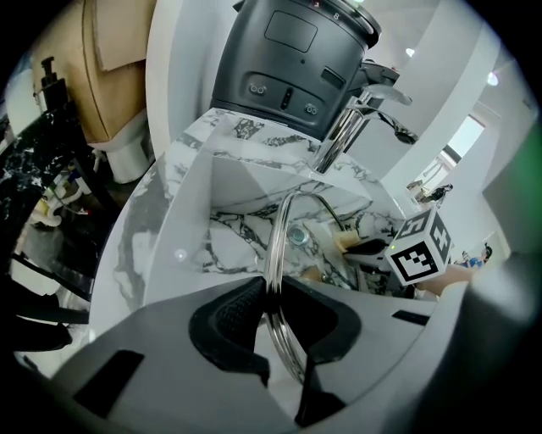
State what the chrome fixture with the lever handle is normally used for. It is normally used to turn on running water and control its flow.
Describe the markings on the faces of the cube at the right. The cube's faces carry black-and-white blocky square patterns that look like fiducial markers.
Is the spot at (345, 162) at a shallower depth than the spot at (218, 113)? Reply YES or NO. NO
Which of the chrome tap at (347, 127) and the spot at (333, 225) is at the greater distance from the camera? the spot at (333, 225)
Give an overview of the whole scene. A gripper with black fingers holds a shiny, curved metal item over a sink with grey-veined, marble-look surfaces. A large dark grey appliance or container stands on the counter behind it near a tap, and a cube with printed patterns is at the right. Brown cardboard and a cluttered dark area are visible on the left, with a bright white room beyond on the right.
